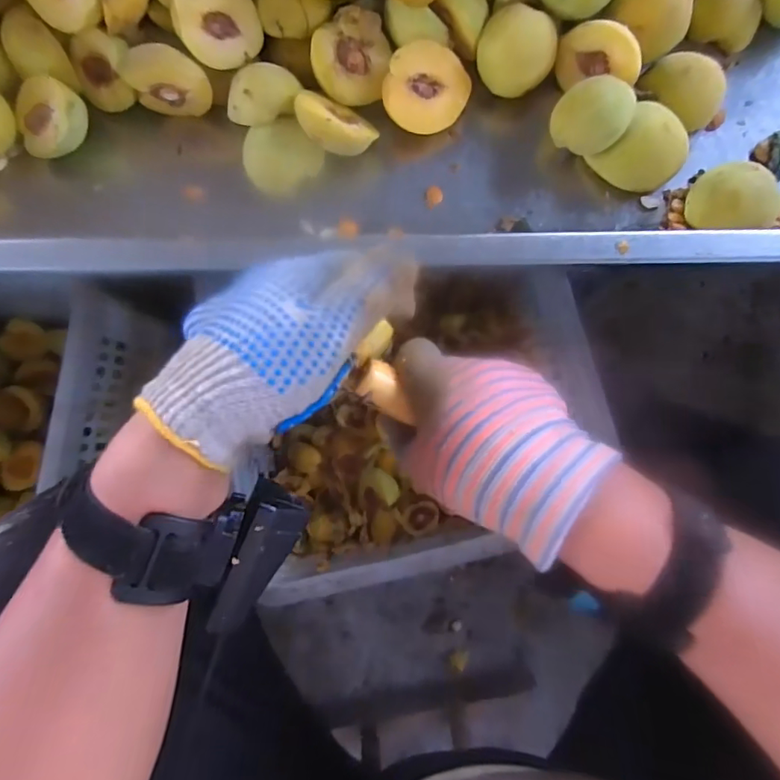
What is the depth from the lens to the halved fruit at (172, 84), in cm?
37.8
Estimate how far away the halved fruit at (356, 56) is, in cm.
38.8
